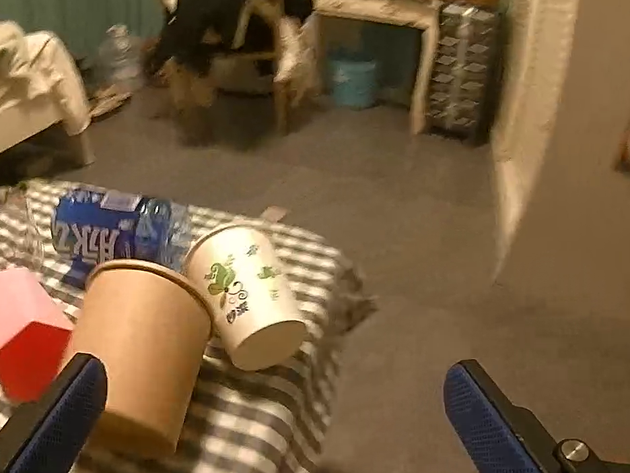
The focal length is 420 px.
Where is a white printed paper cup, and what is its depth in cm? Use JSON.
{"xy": [247, 293], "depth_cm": 25.7}
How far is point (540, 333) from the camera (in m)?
0.943
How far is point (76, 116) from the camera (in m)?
1.464
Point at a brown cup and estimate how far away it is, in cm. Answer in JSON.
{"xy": [143, 346], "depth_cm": 20.2}
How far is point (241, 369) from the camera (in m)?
0.264
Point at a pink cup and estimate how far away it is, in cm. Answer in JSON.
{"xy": [25, 327], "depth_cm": 21.0}
